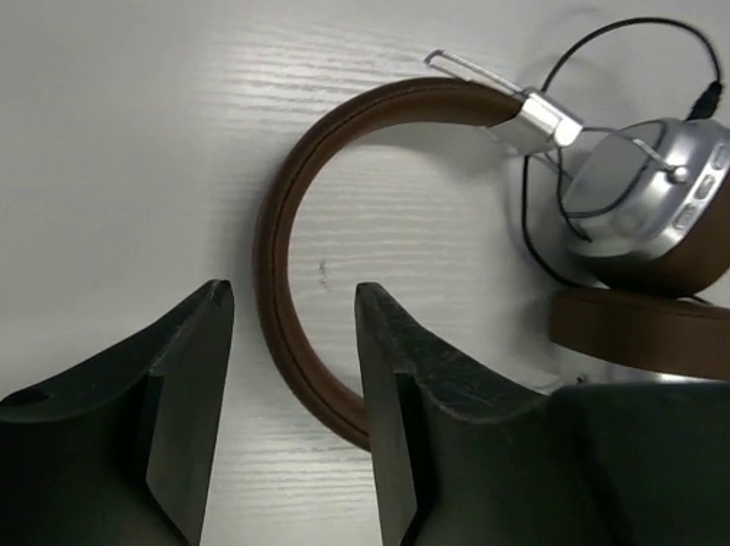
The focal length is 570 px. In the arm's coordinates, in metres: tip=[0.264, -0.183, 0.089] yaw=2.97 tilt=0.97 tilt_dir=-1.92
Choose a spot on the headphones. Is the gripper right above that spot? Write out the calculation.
Headphones: at (667, 201)
Spot straight below the gripper: (258, 285)
Gap right in the image ≈ 0.145 m
Gap up in the image ≈ 0.029 m
Image right, in the arm's axes = (cos(yaw), sin(yaw)) = (cos(2.97), sin(2.97)) = (-0.985, 0.171)
Image up, in the arm's axes = (-sin(yaw), cos(yaw)) = (-0.171, -0.985)
Move = gap right * image right + gap up * image up = 0.145 * (-0.985, 0.171) + 0.029 * (-0.171, -0.985) = (-0.148, -0.004) m
Target = tip + move = (0.264, -0.183) + (-0.148, -0.004) = (0.116, -0.187) m
Distance to move = sqrt((-0.148)^2 + (-0.004)^2) = 0.148 m
Lined up (within 0.02 m)? 0.148 >= 0.02, so no
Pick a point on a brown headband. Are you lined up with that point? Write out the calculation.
Brown headband: at (448, 100)
Spot straight below the gripper: (258, 285)
Gap right in the image ≈ 0.072 m
Gap up in the image ≈ 0.069 m
Image right, in the arm's axes = (cos(yaw), sin(yaw)) = (cos(2.97), sin(2.97)) = (-0.985, 0.171)
Image up, in the arm's axes = (-sin(yaw), cos(yaw)) = (-0.171, -0.985)
Move = gap right * image right + gap up * image up = 0.072 * (-0.985, 0.171) + 0.069 * (-0.171, -0.985) = (-0.083, -0.056) m
Target = tip + move = (0.264, -0.183) + (-0.083, -0.056) = (0.181, -0.239) m
Distance to move = sqrt((-0.083)^2 + (-0.056)^2) = 0.100 m
Lined up (within 0.02 m)? 0.100 >= 0.02, so no
